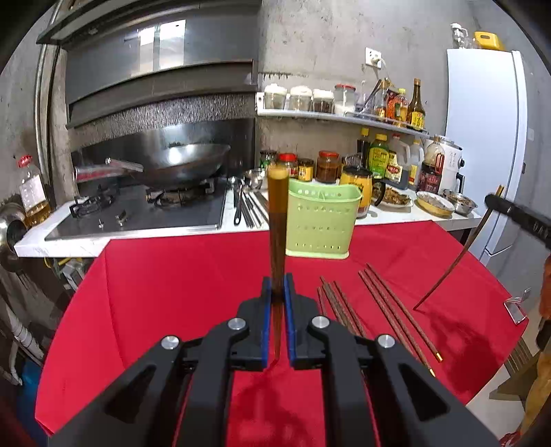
Which is further into the scene, the spot at (157, 262) or the spot at (121, 146)?
the spot at (121, 146)
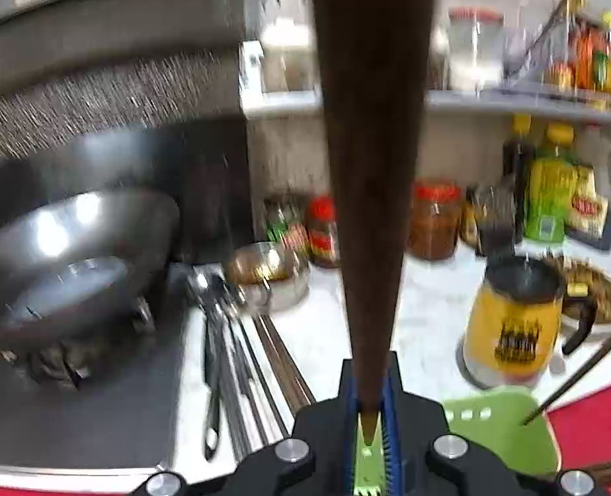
Which is further into the scene, the spot at (330, 376) or the spot at (515, 333)?
the spot at (330, 376)
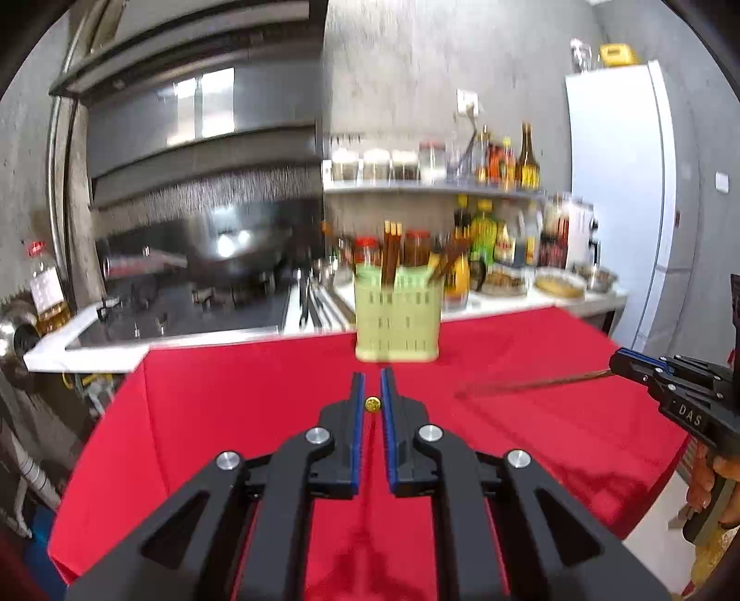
Which is further into the scene, the spot at (381, 199) or the spot at (378, 506)?
the spot at (381, 199)
